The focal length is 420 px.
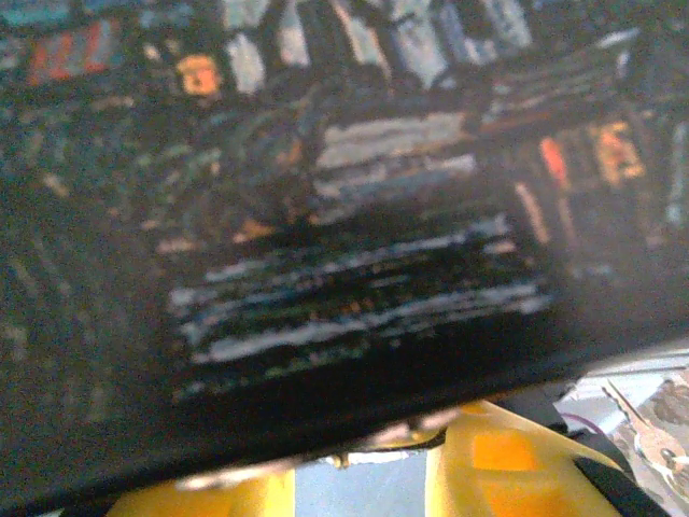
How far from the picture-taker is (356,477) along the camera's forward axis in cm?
51.6

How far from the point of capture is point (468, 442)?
72 millimetres

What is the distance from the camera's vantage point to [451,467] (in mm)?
61

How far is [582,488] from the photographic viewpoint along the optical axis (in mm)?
56

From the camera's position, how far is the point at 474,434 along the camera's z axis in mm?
73

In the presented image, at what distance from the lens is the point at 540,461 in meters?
0.063
